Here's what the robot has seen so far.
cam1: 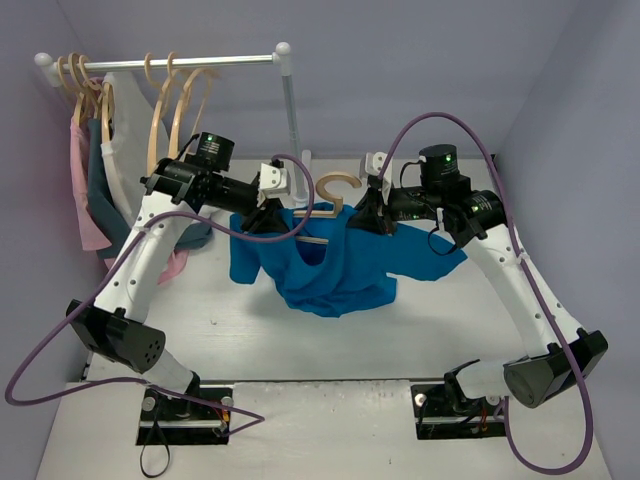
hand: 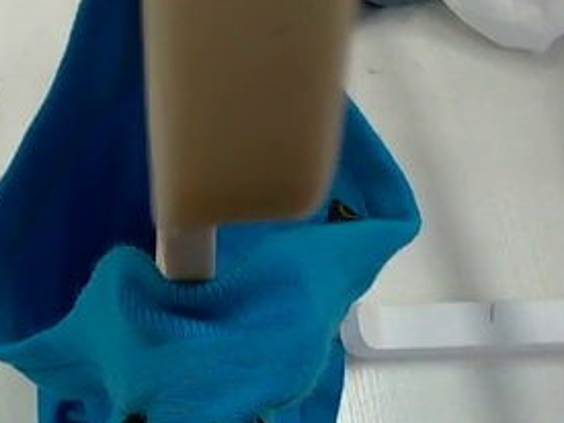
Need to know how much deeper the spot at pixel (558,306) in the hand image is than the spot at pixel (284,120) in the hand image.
44.5 centimeters
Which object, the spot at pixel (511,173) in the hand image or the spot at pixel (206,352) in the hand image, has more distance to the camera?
The spot at pixel (511,173) in the hand image
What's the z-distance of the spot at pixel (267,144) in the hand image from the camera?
8.5 centimeters
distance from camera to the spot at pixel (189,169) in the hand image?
8.7 centimeters
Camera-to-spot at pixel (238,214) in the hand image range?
9.1 centimeters
